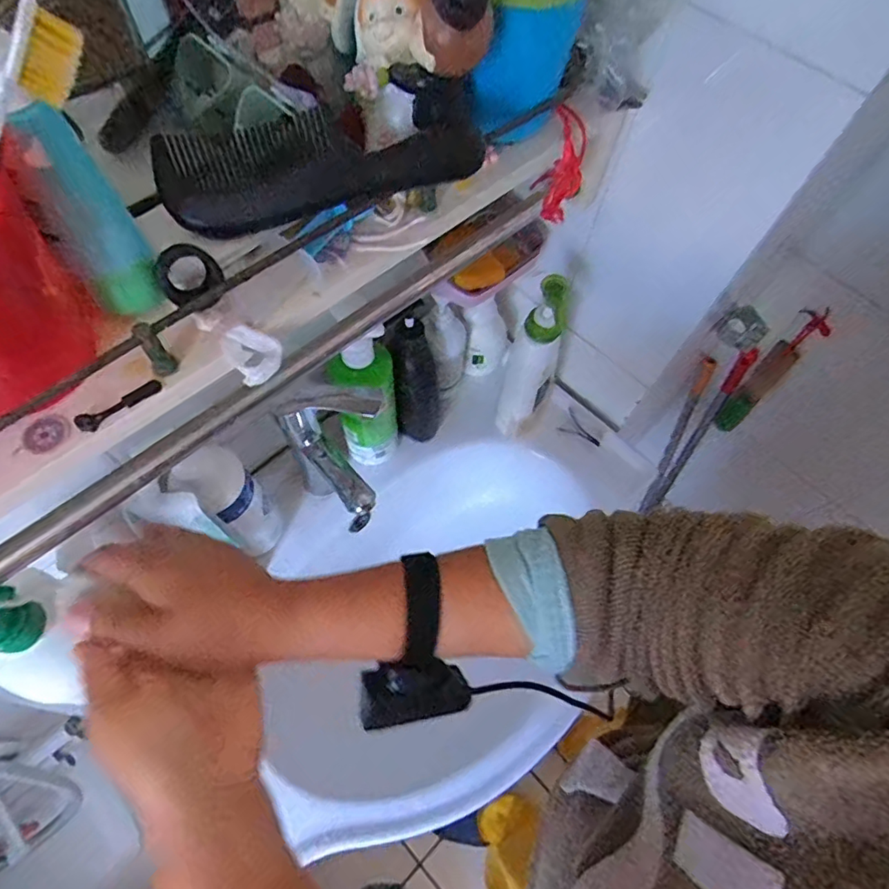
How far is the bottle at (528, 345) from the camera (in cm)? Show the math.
Edge pixels: (558, 275), (509, 436)
Physical span ≈ 18.7 cm
Span in pixels = √((558 - 509)² + (436 - 275)²) = 168 px
Focal length ≈ 550 px
Depth = focal length × physical span / span in pixels = 550 × 18.7 / 168 = 61.2 cm
